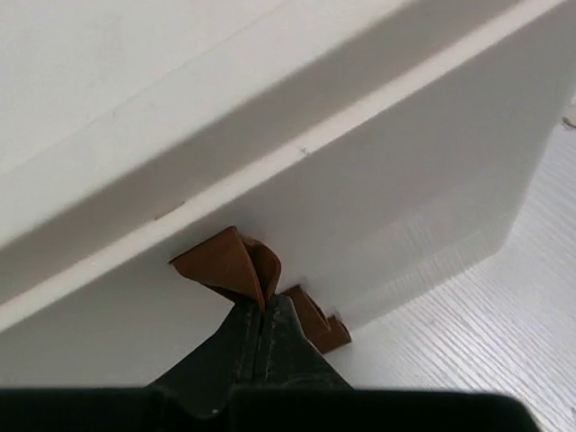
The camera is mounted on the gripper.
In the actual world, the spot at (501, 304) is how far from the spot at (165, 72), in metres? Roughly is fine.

Approx. 0.26 m

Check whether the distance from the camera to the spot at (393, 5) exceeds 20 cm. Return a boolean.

False

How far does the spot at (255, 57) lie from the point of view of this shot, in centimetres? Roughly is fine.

Approx. 10 cm

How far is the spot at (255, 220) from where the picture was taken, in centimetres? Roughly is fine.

Approx. 13 cm

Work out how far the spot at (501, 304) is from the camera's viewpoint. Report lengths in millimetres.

Approx. 303 mm

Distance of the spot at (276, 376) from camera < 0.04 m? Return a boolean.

False

